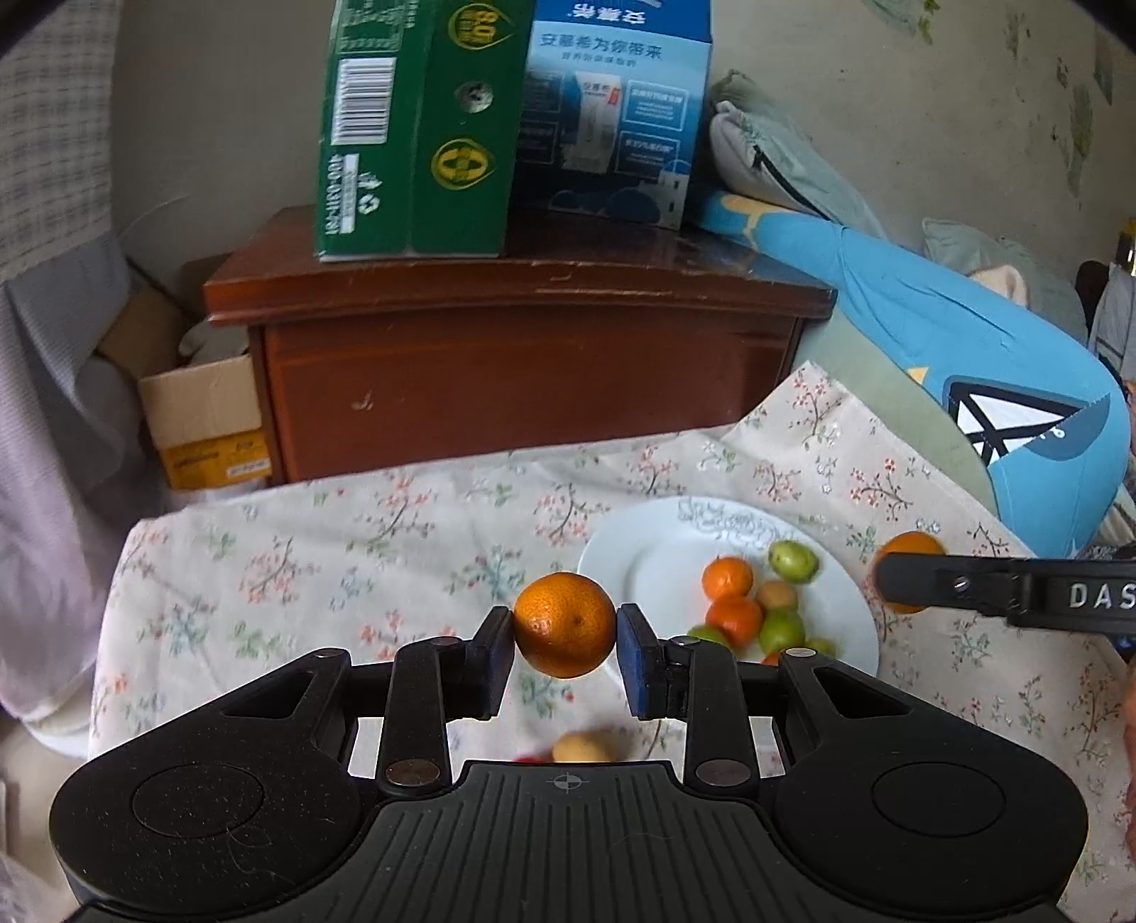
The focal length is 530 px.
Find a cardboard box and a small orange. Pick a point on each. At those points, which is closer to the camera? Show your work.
Cardboard box: at (424, 78), depth: about 21.4 cm
Small orange: at (561, 616), depth: about 13.9 cm
Depths: 13.9 < 21.4
Answer: small orange
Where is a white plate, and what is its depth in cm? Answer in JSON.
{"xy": [648, 552], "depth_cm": 35.0}
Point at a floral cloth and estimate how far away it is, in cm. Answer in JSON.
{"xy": [376, 562], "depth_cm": 31.5}
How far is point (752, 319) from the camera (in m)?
0.411
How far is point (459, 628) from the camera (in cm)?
28.6
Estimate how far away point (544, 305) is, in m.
0.337
